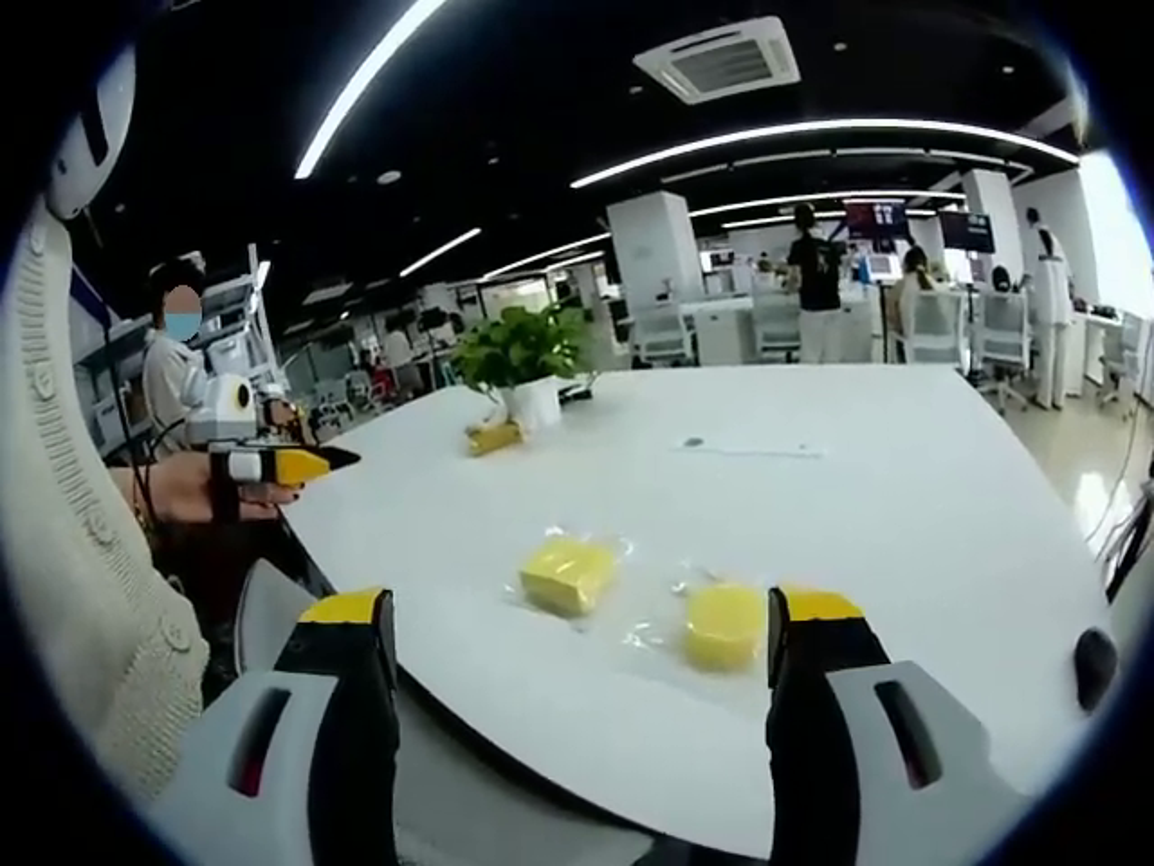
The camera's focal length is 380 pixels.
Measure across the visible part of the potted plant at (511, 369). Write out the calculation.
Physical size ≈ 33.7 cm
Edges: (459, 372), (585, 367)
Size in the image = √((585 - 459)² + (372 - 367)²) = 126 px
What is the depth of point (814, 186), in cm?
439.1
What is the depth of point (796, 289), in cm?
242.2
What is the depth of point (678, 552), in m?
0.431
